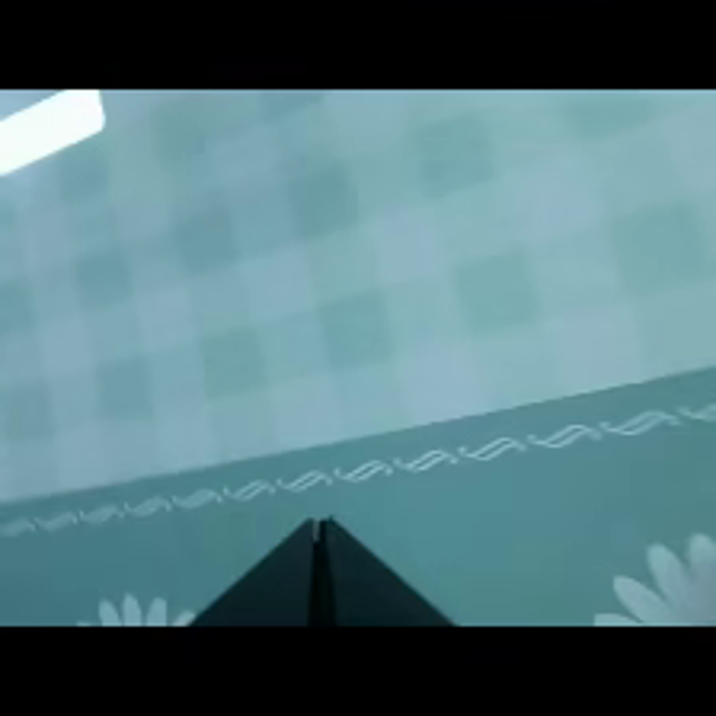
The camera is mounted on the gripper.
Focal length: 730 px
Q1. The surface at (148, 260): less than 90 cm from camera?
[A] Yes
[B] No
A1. A

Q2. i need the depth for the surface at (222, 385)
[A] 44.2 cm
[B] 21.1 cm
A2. A

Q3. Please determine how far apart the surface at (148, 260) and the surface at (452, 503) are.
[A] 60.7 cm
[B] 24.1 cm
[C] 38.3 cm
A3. B

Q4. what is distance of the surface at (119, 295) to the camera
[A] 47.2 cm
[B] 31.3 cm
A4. A

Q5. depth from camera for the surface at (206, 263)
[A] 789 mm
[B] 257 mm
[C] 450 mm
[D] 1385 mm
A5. C

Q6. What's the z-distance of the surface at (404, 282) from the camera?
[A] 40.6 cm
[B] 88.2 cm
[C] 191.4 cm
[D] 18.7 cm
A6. A

